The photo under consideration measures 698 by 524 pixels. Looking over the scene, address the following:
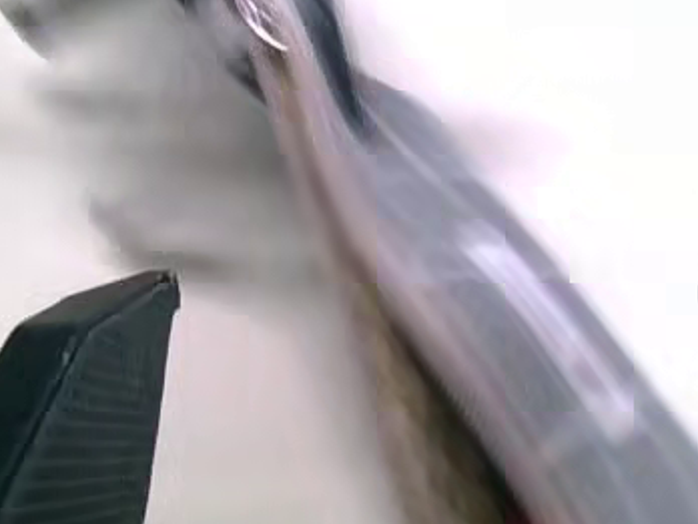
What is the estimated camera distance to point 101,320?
0.078 metres

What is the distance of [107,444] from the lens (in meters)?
0.077

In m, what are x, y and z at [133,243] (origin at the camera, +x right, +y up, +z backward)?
(-0.055, 0.005, -0.204)

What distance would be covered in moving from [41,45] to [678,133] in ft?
0.913

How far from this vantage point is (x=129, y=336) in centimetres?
8.5

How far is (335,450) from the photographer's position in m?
0.186

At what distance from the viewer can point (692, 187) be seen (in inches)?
13.37

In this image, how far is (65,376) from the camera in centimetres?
6.9

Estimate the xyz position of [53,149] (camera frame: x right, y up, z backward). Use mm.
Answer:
(-79, 30, -213)

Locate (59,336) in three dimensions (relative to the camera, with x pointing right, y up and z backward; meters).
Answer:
(-0.027, -0.007, -0.074)

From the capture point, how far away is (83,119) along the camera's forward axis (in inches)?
8.73

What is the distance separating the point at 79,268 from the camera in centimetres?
19.6

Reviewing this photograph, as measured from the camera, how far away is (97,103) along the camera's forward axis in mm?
226
